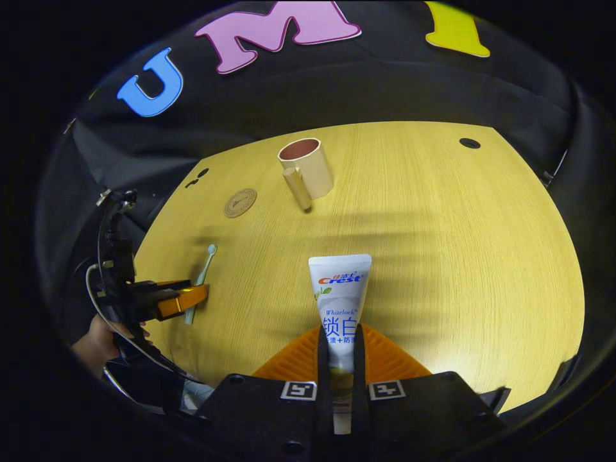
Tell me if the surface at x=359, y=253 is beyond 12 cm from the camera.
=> Yes.
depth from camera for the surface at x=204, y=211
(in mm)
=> It's about 509 mm away.
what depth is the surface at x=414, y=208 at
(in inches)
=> Its depth is about 11.6 in.
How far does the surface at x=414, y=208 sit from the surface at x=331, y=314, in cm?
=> Somewhere around 25.1 cm.
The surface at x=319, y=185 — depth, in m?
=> Roughly 0.361 m from the viewpoint.
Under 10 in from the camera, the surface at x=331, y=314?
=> Yes.
